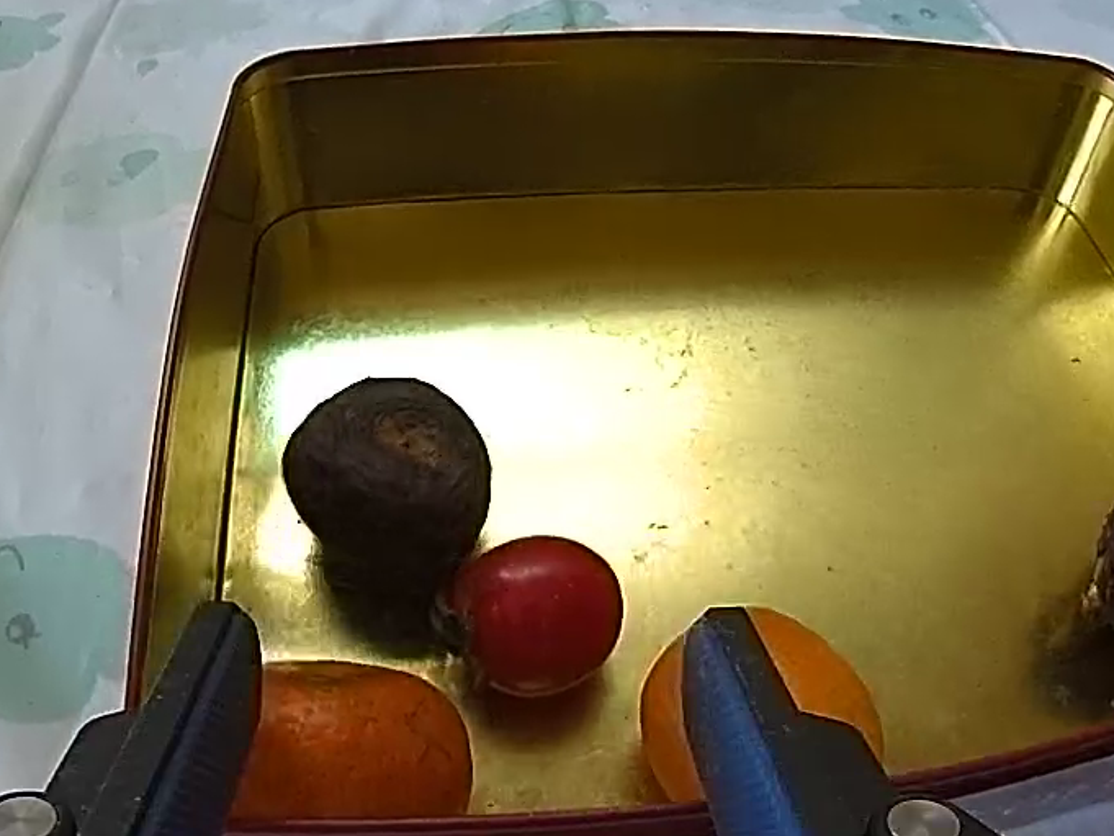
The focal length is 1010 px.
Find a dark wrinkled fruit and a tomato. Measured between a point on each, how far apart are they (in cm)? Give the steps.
Dark wrinkled fruit: pixel (383, 471), depth: about 17.5 cm
Tomato: pixel (539, 604), depth: about 16.0 cm
Difference in the image plane: about 3.3 cm
Depth difference = 17.5 - 16.0 = 1.5 cm
Total distance = sqrt(difference in the image plane^2 + depth difference^2) = sqrt(3.3^2 + 1.5^2) = 3.6 cm
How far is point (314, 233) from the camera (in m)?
0.26
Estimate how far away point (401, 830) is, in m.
0.11
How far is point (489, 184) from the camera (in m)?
0.26
